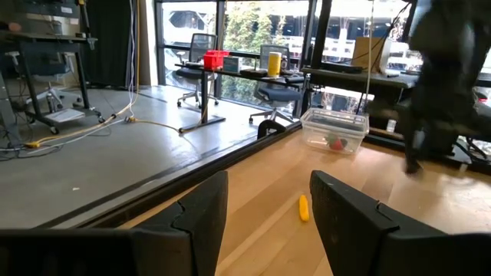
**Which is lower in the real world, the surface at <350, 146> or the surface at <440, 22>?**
The surface at <350, 146>.

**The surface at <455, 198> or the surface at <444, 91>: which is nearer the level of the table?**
The surface at <455, 198>.

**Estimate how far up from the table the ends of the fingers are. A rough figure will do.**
Around 20cm.

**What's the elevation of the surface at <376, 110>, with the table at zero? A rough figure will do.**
Around 16cm.

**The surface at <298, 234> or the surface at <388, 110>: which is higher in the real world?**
The surface at <388, 110>.

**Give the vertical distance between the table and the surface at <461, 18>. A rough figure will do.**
Around 30cm.

